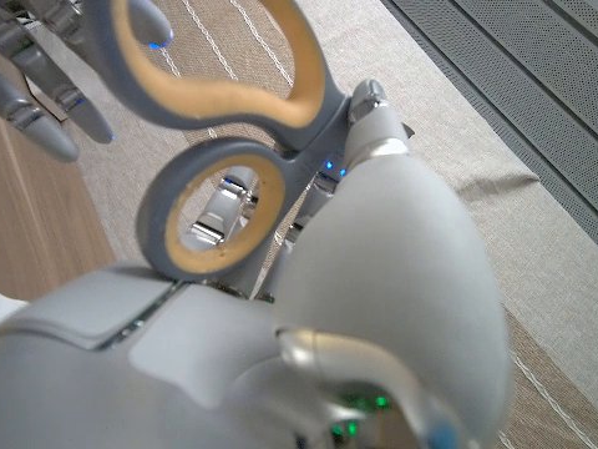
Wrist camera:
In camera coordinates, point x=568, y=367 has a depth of 46.7cm.
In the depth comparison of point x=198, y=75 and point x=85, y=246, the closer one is point x=85, y=246.
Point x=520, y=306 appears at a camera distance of 50.1cm.
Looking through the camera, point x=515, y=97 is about 116.4cm away.
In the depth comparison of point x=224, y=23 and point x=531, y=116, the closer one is point x=224, y=23.
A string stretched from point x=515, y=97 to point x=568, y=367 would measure 110.8cm.
